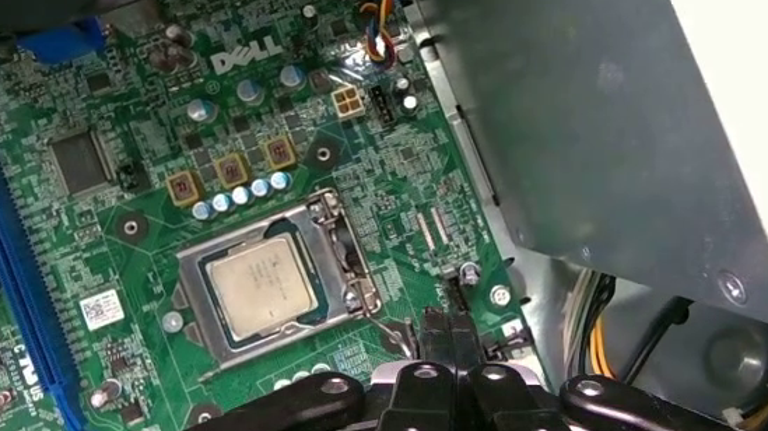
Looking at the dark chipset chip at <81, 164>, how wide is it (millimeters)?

Around 17 mm.

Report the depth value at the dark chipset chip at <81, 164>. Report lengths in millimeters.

Around 201 mm.

